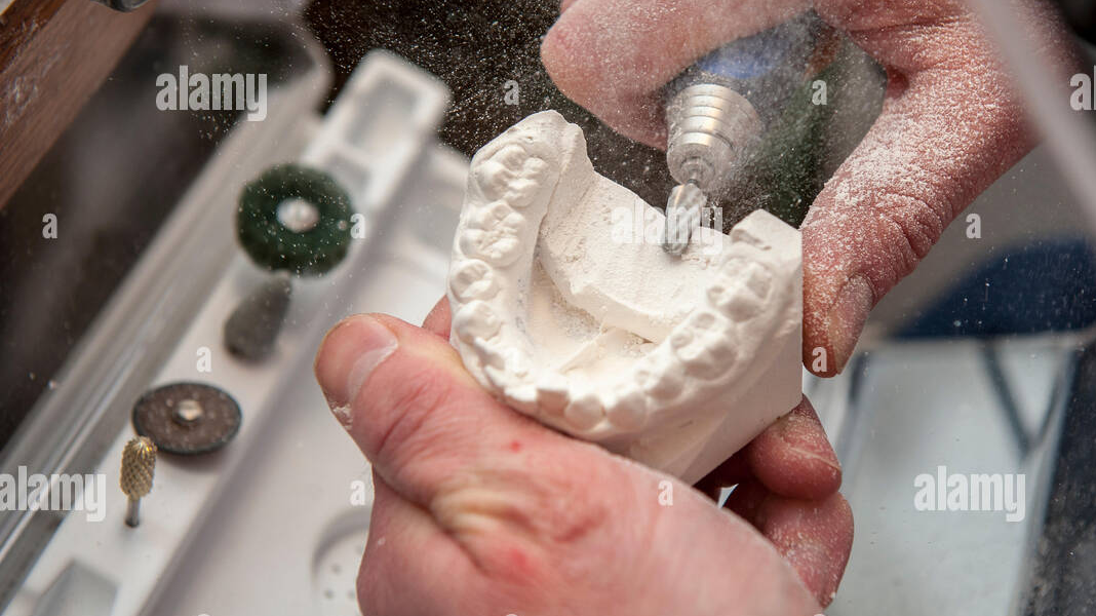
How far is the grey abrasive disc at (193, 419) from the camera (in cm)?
35.9
